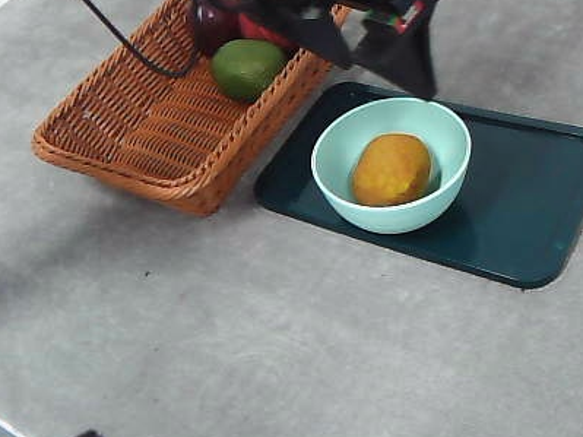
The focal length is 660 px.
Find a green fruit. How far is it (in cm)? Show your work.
Location: (244, 66)
Opposite edges: (223, 93), (264, 41)
Apparent size = sqrt((264 - 223)**2 + (93 - 41)**2) = 66 px
Real size ~ 6.0 cm
Depth = focal length * real size / apparent size = 660 * 6.0 / 66 = 60.0 cm
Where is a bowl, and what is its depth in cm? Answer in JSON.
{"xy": [430, 122], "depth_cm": 51.8}
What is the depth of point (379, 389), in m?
0.446
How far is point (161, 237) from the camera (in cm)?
56.4
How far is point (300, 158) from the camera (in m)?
0.588
